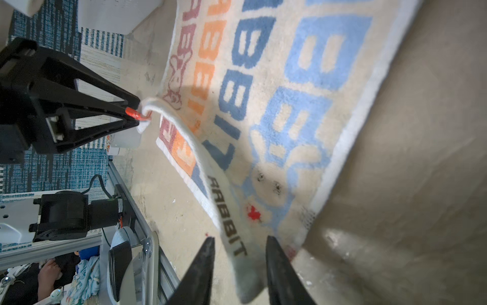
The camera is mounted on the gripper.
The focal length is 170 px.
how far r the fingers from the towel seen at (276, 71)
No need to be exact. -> 0.10 m in a straight line.
